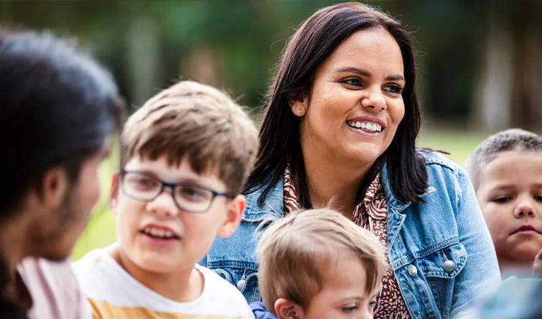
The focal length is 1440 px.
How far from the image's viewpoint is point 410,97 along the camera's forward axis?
6.49m

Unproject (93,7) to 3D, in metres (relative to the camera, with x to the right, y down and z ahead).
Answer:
(-7.44, -6.36, 60.16)

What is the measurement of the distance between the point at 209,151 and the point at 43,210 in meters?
0.87

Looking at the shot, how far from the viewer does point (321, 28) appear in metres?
6.14

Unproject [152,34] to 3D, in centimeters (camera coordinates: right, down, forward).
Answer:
(-513, -536, 6203)

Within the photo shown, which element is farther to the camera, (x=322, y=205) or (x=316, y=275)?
(x=322, y=205)

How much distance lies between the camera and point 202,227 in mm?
4156

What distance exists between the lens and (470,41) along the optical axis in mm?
63500

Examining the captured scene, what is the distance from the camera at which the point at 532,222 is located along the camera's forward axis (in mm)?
6469

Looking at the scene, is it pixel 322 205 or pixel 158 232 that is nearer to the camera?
pixel 158 232

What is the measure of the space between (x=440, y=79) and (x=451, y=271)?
6563 cm

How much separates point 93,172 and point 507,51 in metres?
52.9

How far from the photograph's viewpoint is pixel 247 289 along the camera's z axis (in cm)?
579

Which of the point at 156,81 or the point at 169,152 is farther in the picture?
the point at 156,81

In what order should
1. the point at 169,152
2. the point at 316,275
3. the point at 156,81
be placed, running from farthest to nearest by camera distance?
the point at 156,81
the point at 316,275
the point at 169,152

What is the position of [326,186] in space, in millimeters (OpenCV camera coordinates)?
(244, 121, 6359)

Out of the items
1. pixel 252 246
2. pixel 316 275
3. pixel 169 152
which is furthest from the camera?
pixel 252 246

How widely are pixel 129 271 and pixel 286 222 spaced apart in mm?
911

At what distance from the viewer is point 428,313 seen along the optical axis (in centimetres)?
588

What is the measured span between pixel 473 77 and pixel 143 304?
64744mm

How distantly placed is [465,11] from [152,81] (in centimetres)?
1462

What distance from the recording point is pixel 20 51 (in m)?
3.21

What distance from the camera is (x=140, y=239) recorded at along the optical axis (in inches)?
161
